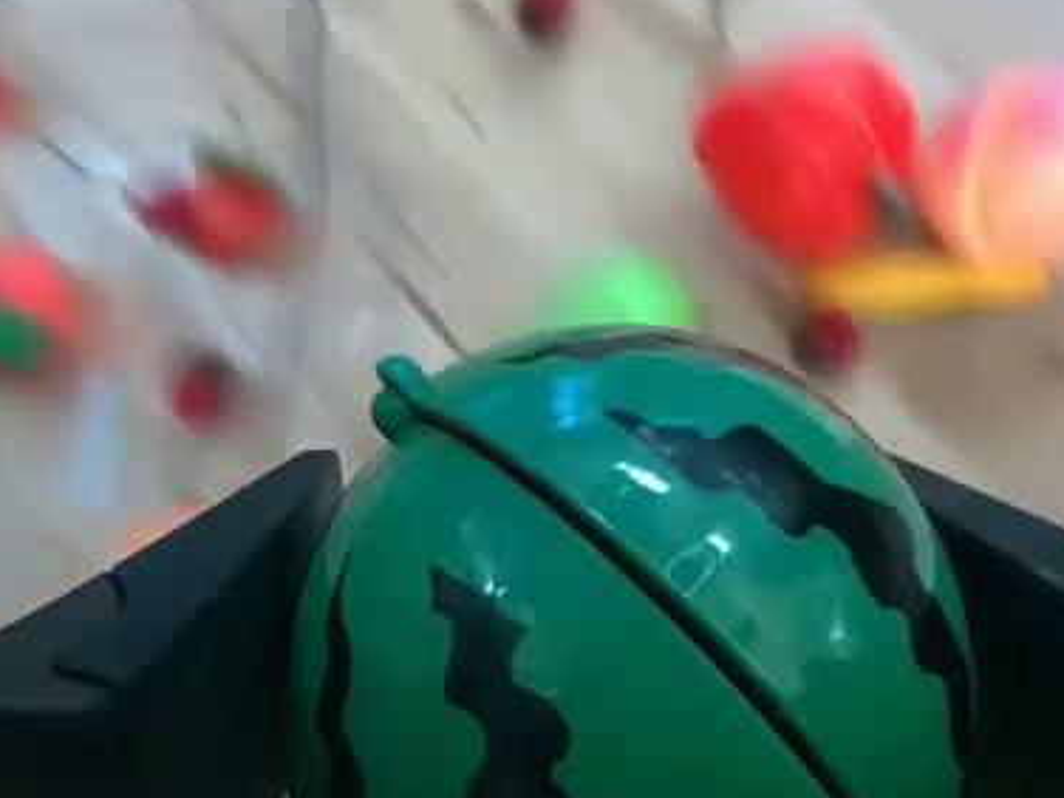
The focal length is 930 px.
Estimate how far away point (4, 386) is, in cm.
32.0
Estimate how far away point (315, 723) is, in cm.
7.4
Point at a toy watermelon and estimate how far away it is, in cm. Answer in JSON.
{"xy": [632, 632], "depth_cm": 6.7}
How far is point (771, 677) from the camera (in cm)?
6.6
